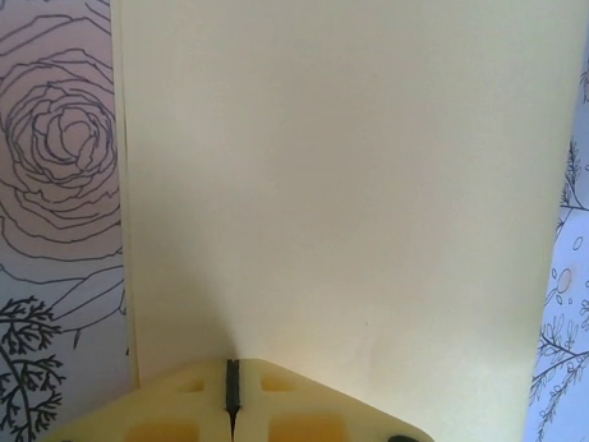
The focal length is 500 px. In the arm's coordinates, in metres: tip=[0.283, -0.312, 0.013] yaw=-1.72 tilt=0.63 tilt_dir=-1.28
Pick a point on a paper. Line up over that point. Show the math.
Paper: pixel (346, 70)
Spot straight below the gripper: (226, 380)
Gap right in the picture ≈ 0.028 m
Gap up in the picture ≈ 0.059 m
Picture right, in the arm's axes = (cos(yaw), sin(yaw)) = (cos(-1.72), sin(-1.72)) = (-0.149, -0.989)
Picture up, in the arm's axes = (-sin(yaw), cos(yaw)) = (0.989, -0.149)
Move = gap right * picture right + gap up * picture up = 0.028 * (-0.149, -0.989) + 0.059 * (0.989, -0.149) = (0.054, -0.036) m
Target = tip + move = (0.283, -0.312) + (0.054, -0.036) = (0.337, -0.348) m
Distance to move = sqrt(0.054^2 + (-0.036)^2) = 0.065 m
Lined up already (within 0.02 m)? 0.065 >= 0.02, so no
